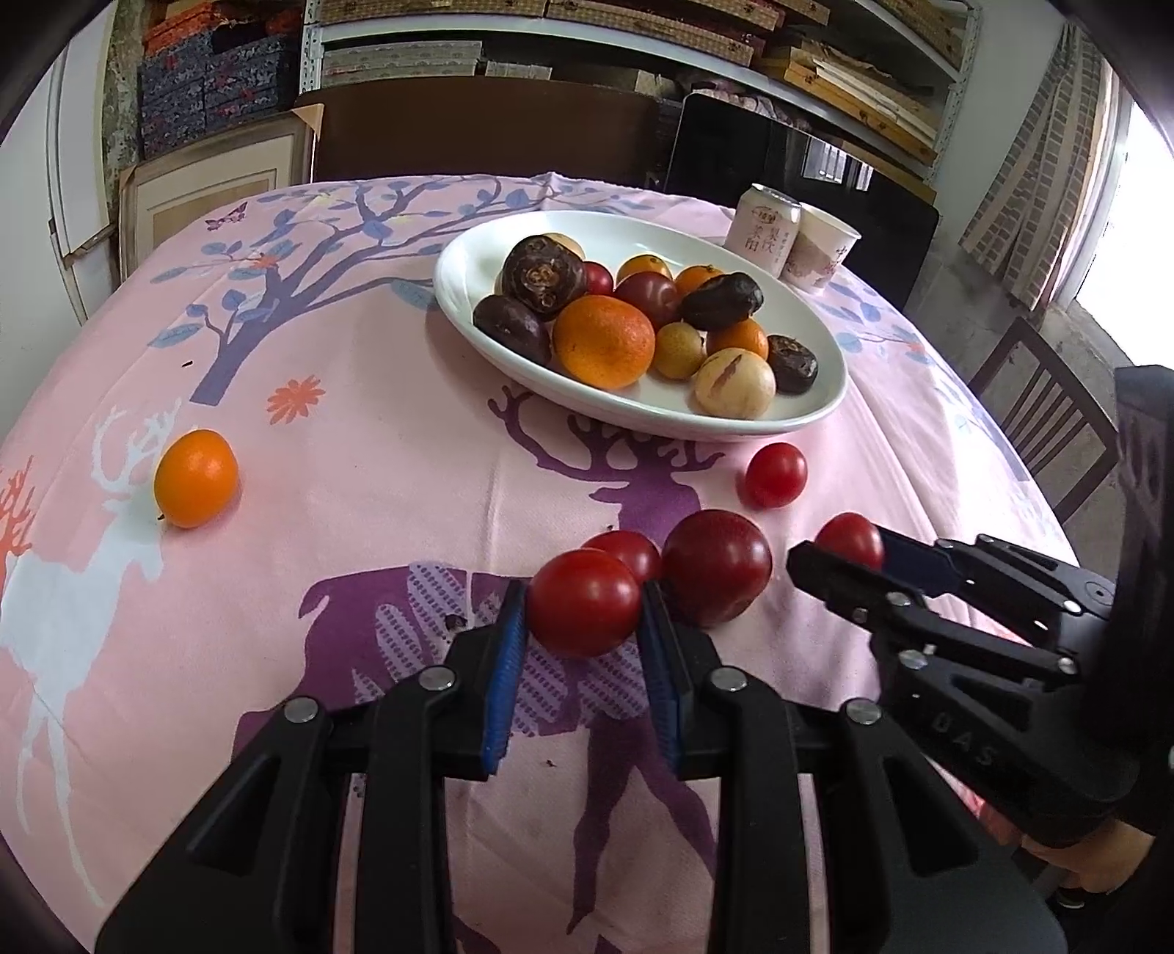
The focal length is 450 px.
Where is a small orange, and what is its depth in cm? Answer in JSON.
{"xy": [605, 339], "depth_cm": 18.6}
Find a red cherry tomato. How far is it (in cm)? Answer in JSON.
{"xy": [776, 475], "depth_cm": 18.5}
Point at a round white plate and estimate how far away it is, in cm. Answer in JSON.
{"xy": [625, 236], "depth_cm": 32.9}
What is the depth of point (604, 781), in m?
0.116
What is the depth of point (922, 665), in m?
0.076
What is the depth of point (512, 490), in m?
0.177
